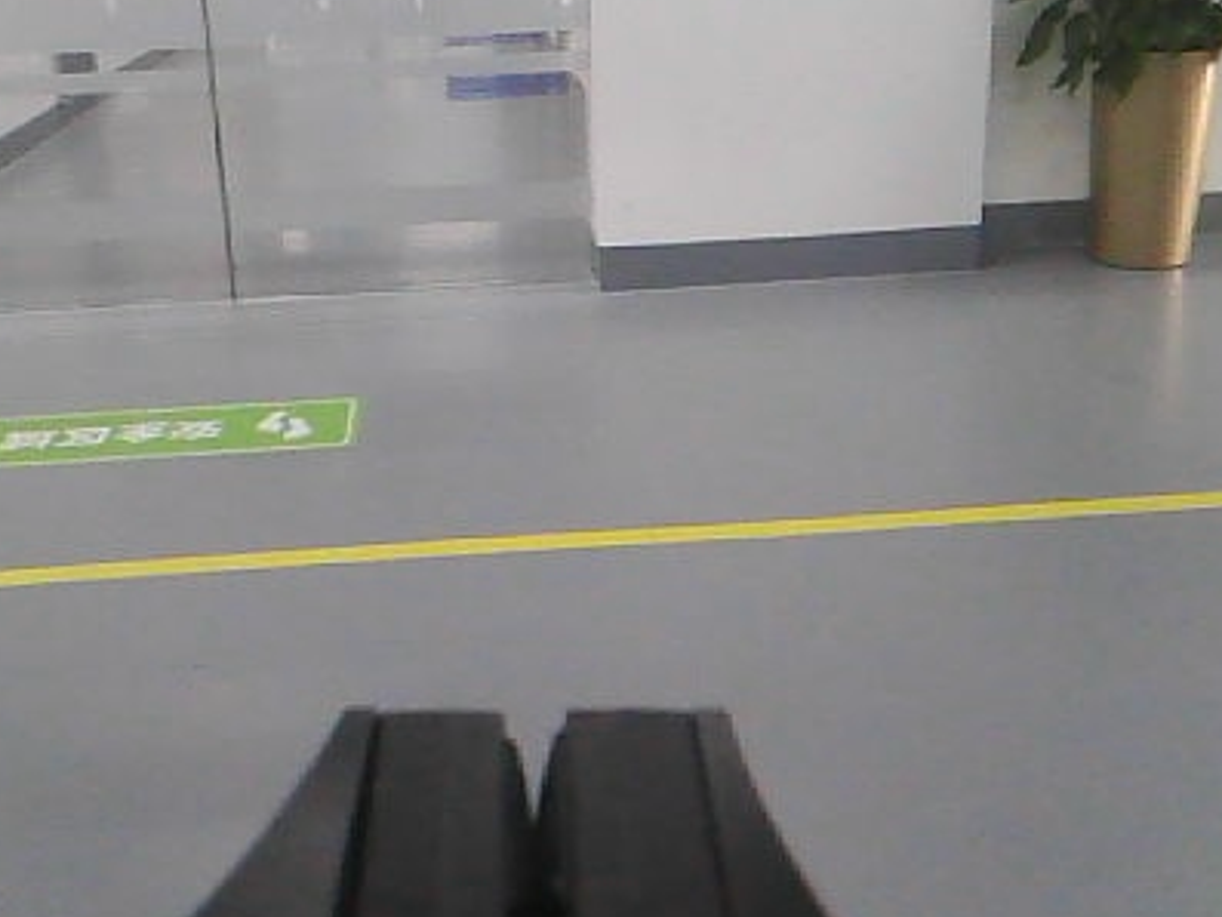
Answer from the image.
The object referred to as the tall golden pot is roughly 0.49 m long.
The camera sees the tall golden pot at a depth of 3.59 m.
